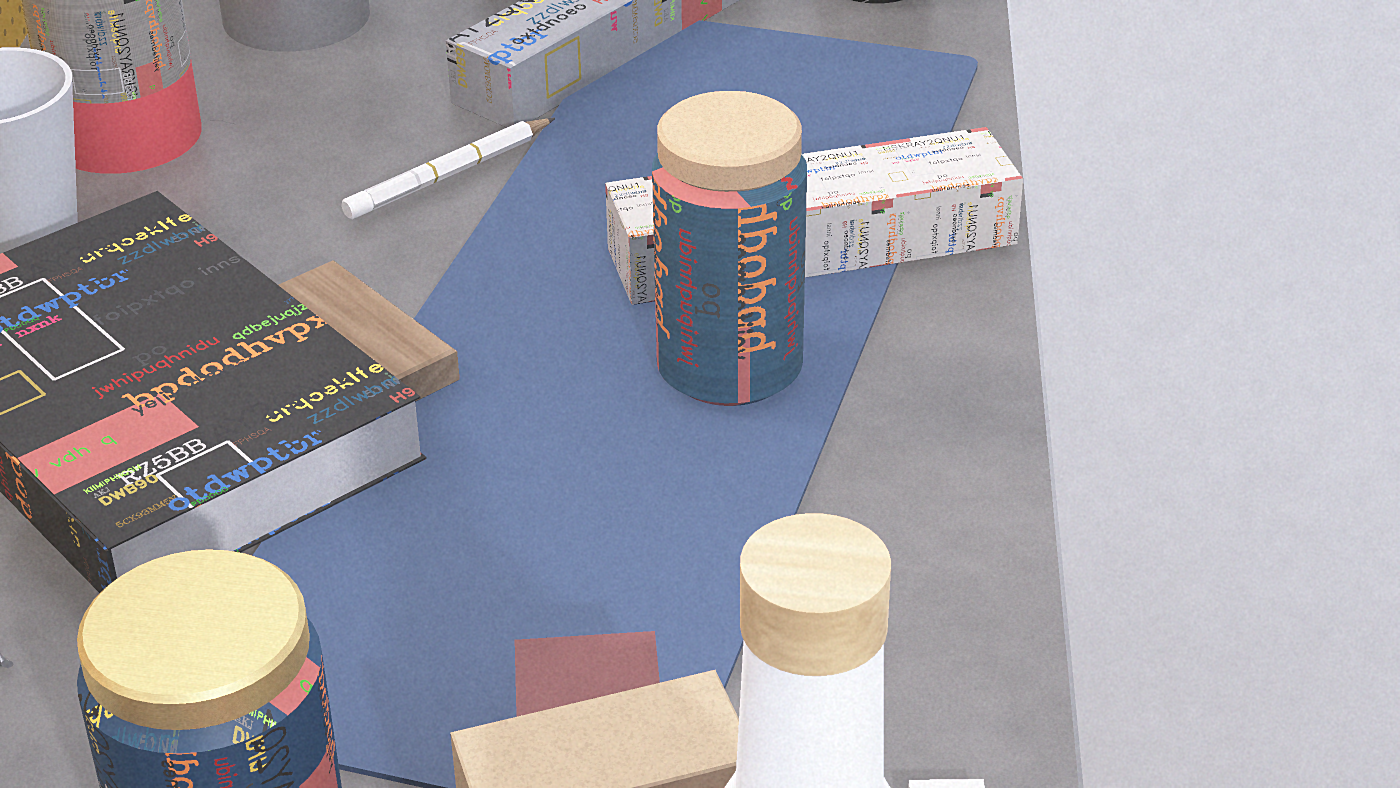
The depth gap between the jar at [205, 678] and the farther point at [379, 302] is 320 millimeters.
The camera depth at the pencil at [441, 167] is 1135 millimeters.
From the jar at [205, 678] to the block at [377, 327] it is 326 millimeters.
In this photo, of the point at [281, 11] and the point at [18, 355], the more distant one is the point at [281, 11].
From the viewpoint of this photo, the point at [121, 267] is 1023 millimeters away.
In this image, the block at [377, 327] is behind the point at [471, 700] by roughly 158 millimeters.
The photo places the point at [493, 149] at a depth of 1152 millimeters.
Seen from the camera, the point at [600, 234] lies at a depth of 1101 millimeters.
